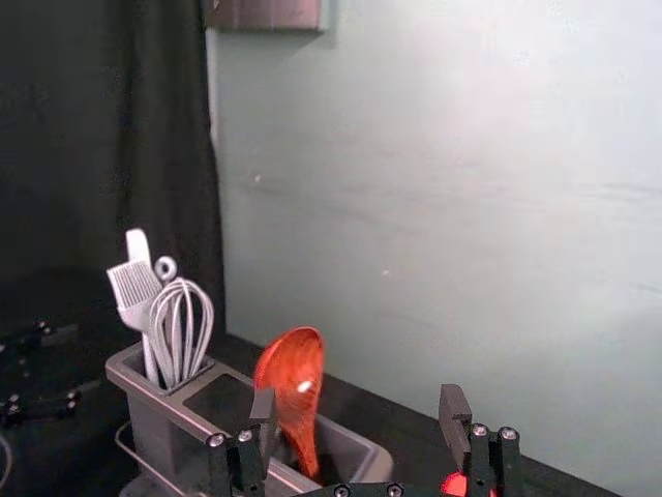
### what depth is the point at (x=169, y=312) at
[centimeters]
33.4

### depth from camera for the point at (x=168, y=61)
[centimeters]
80.5

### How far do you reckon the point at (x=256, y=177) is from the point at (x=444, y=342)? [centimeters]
53.1

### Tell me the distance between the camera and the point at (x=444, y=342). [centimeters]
81.3

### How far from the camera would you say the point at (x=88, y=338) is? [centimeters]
63.3

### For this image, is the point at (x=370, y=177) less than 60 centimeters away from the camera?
no

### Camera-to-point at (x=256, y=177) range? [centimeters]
90.5

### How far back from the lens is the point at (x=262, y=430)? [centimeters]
13.5

